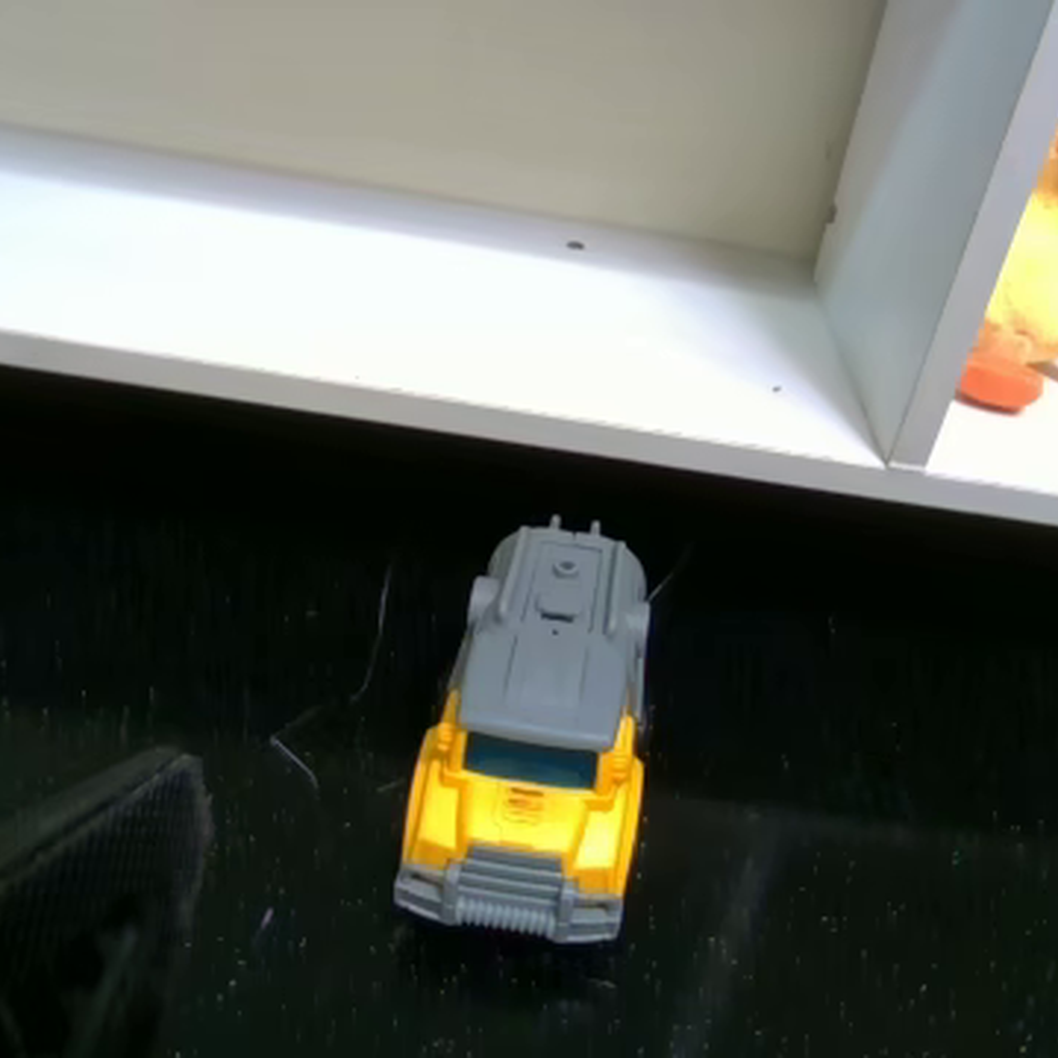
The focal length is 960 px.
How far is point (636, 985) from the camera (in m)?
0.245
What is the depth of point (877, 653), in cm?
37.5
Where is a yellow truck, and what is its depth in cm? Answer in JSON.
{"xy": [530, 774], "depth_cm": 23.5}
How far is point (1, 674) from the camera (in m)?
0.298
